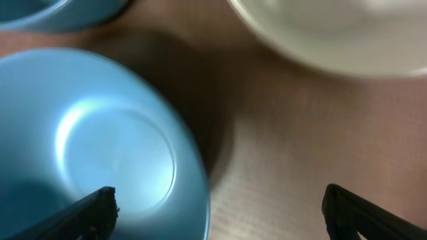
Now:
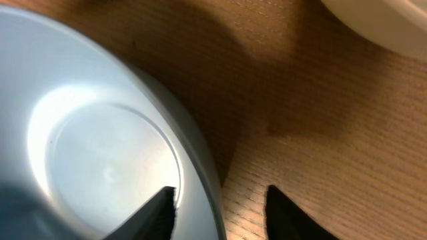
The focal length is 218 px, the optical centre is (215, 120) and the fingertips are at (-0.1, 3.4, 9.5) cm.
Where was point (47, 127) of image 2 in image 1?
[65, 131]
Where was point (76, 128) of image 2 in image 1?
[86, 129]
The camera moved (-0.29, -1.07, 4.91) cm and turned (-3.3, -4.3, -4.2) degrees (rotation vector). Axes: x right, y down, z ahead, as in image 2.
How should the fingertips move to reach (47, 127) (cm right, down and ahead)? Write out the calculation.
In image 1: (65, 131)
Lens distortion: small
Without the rotation = (65, 131) rotated by (3.3, 4.3, 4.2) degrees = (88, 108)
Parallax in x = 88 - 47 = 41 px
Pixels from centre = 88 - 215 = -127 px
Depth = (focal length × move right - pixels from centre × move ahead) / parallax = (218 × (-0.29) - (-127) × 4.91) / 41 = (-63.22 - (-623.57)) / 41 = 560.35 / 41 = 13.7 cm
Right of the camera ≈ -10.8 cm
Down from the camera ≈ 0.4 cm
From the fingertips = (right, down, depth) - fingertips = (-10.8, 0.4, 13.7) - (-0.1, 3.4, 9.5) = (-10.7, -3.0, 4.2) cm
Is that point where the fingertips would close? no
